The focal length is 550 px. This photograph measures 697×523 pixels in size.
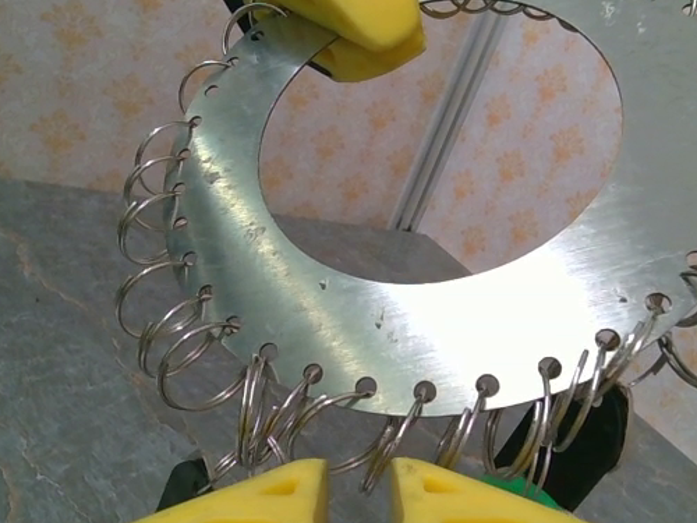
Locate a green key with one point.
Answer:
(519,487)

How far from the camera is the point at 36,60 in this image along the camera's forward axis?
0.607 meters

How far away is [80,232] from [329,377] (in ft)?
1.652

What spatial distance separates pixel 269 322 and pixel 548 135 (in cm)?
72.1

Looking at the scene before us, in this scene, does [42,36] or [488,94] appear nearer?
[42,36]

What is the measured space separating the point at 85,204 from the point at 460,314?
577 mm

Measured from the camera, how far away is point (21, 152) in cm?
64.6

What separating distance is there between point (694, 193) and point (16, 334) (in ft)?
1.360

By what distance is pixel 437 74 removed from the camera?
85.0 cm

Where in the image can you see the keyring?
[328,313]

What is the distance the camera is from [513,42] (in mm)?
814

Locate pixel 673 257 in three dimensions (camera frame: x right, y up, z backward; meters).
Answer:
(0.061, 0.001, -0.100)

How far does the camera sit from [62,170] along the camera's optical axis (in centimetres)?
67.5

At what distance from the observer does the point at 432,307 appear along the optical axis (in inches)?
4.24

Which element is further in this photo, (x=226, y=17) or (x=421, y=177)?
(x=421, y=177)

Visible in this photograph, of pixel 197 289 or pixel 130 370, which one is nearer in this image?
pixel 197 289

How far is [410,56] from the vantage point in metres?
0.157

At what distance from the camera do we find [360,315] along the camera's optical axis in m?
0.111

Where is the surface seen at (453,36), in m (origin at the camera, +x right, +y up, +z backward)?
(0.160, 0.340, -0.831)
